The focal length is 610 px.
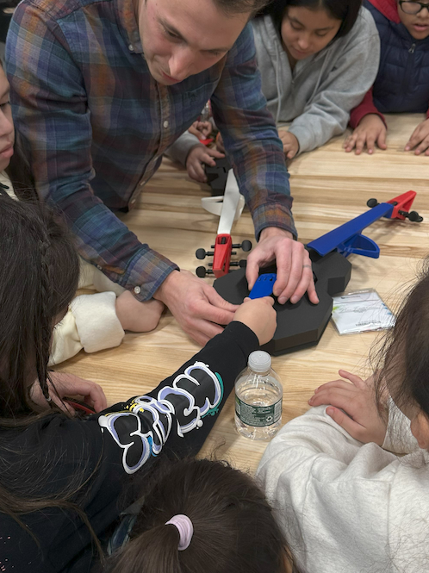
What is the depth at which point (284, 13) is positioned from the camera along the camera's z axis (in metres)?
1.69

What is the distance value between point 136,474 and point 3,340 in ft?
0.88

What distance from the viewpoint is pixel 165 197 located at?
5.22 ft

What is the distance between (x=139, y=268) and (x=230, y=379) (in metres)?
0.32

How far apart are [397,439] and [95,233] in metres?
0.67

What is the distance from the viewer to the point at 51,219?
2.81ft

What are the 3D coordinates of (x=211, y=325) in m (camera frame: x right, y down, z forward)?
(-0.01, 0.07, 1.11)

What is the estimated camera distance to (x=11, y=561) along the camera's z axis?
72 cm

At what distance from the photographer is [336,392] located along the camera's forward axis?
0.98m

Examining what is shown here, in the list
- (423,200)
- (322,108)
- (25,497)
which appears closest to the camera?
(25,497)

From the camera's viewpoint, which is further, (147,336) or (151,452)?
(147,336)

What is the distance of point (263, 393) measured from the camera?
40.1 inches

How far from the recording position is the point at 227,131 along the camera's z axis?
4.87ft

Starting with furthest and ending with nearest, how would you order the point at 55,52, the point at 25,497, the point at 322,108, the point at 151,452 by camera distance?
the point at 322,108, the point at 55,52, the point at 151,452, the point at 25,497

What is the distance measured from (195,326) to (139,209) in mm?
522

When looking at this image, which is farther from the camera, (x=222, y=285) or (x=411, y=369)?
(x=222, y=285)

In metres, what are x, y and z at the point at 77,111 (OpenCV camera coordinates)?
(-0.28, -0.36, 1.21)

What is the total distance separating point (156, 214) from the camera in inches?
60.0

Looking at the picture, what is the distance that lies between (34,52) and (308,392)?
81cm

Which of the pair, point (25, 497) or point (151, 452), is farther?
point (151, 452)

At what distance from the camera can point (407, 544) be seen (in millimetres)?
714

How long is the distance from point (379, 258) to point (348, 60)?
0.82m

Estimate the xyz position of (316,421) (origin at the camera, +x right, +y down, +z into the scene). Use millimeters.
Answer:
(155, 205, 937)
